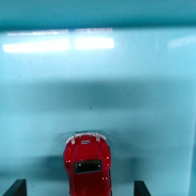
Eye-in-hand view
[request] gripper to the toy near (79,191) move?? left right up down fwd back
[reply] You'd move 2 millimeters left, 7 millimeters down and 4 millimeters forward.
